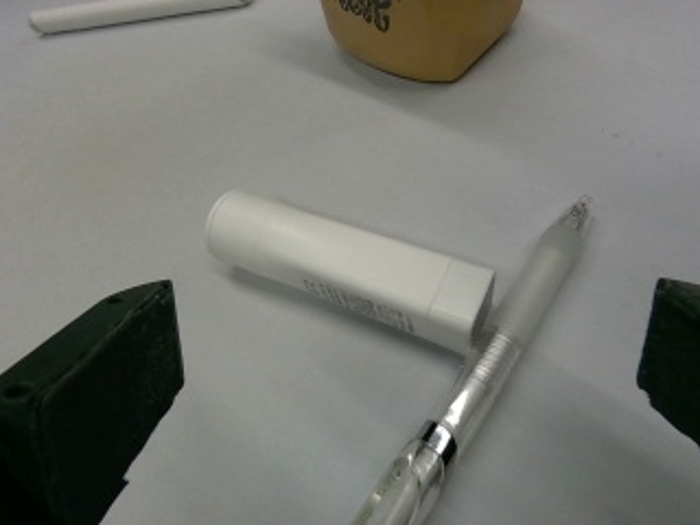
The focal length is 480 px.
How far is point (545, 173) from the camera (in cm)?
15.9
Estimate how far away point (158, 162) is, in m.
0.204
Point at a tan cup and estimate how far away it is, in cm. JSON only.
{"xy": [423, 33], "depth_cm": 17.2}
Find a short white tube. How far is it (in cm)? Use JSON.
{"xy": [344, 270], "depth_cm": 13.1}
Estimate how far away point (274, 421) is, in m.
0.132
